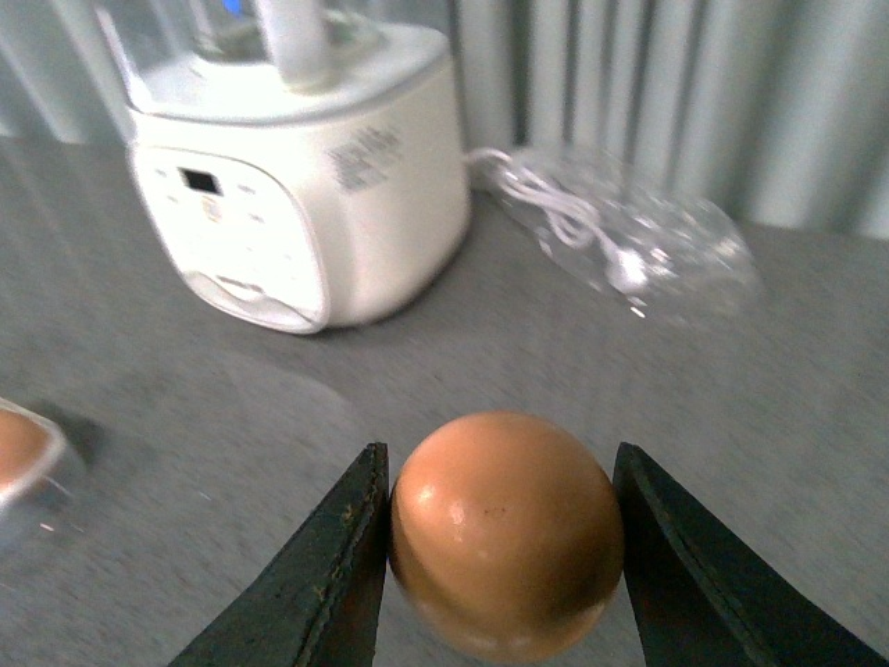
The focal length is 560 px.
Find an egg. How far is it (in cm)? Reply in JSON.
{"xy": [507, 538], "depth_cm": 8.2}
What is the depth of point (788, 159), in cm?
46.1
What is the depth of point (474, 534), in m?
0.083
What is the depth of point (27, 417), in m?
0.325
